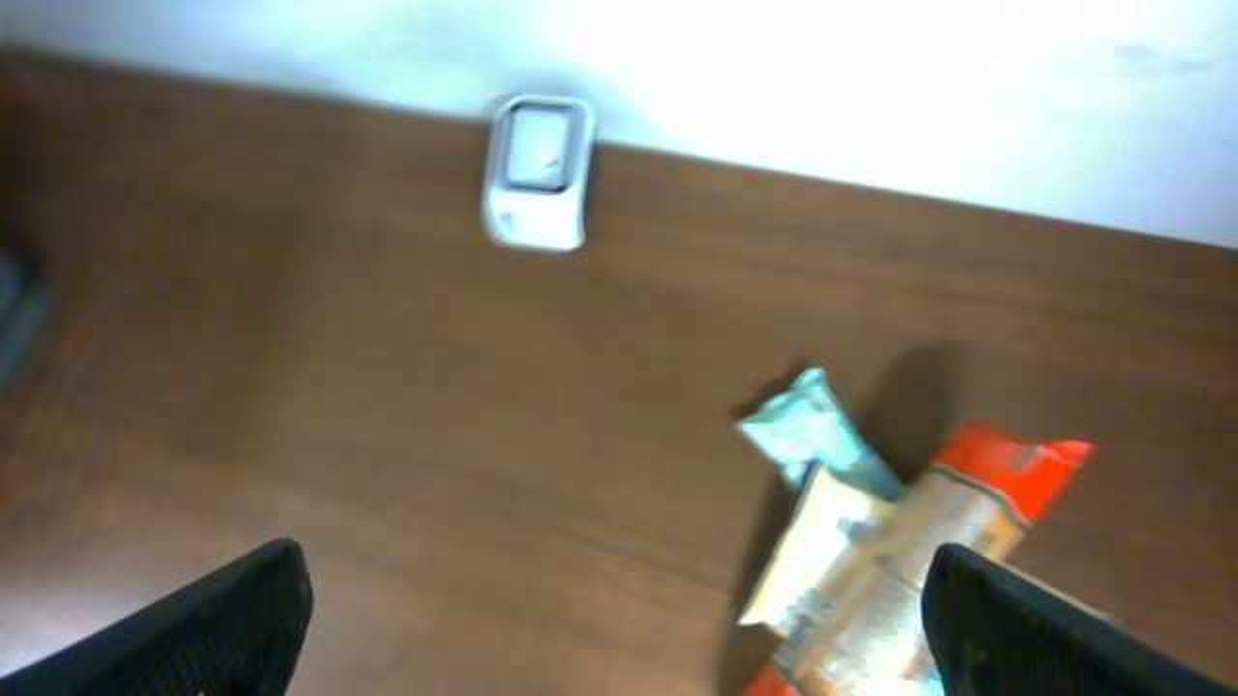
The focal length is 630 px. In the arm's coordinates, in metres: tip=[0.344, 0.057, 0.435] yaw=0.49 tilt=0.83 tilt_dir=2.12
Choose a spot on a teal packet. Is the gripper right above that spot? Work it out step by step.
Teal packet: at (801, 432)
Where the gripper would land: (651, 603)
Error right in the image ≈ 0.125 m
Error up in the image ≈ 0.130 m
Image right, in the arm's axes = (cos(yaw), sin(yaw)) = (cos(0.49), sin(0.49)) = (0.882, 0.471)
Image up, in the arm's axes = (-sin(yaw), cos(yaw)) = (-0.471, 0.882)
Move = error right × image right + error up × image up = 0.125 × (0.882, 0.471) + 0.130 × (-0.471, 0.882) = (0.049, 0.174) m
Target = tip + move = (0.344, 0.057) + (0.049, 0.174) = (0.393, 0.231) m
Length of the move = √(0.049² + 0.174²) = 0.181 m
Lined up (within 0.02 m)? 0.181 ≥ 0.02, so no
